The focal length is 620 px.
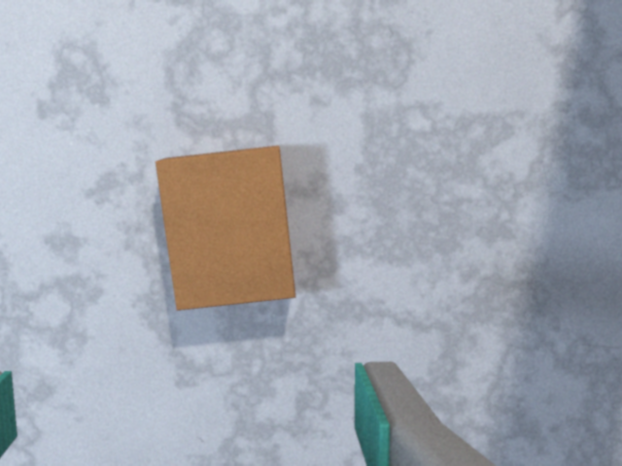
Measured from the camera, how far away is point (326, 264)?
0.306 metres

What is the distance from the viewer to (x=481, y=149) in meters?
0.301

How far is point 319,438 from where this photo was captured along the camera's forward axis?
0.322 m

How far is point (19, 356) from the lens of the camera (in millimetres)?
305

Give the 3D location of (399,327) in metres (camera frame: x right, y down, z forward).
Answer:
(0.045, 0.048, 0.314)

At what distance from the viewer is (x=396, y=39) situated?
289 mm

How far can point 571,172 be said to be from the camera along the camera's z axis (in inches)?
12.04

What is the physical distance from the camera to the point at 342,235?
11.98 inches

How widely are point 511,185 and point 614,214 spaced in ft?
0.174

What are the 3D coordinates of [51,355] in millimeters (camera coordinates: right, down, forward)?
(-132, 63, 306)

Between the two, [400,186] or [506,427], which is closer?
[400,186]

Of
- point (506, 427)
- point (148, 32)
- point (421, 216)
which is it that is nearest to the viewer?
point (148, 32)

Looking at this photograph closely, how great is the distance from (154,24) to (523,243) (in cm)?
20.6

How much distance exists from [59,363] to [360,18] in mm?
225

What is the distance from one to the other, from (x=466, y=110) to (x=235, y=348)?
0.162m

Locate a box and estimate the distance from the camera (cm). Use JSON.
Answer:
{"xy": [226, 227], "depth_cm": 27.1}

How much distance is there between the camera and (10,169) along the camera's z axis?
288 mm

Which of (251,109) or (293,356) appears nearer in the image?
(251,109)
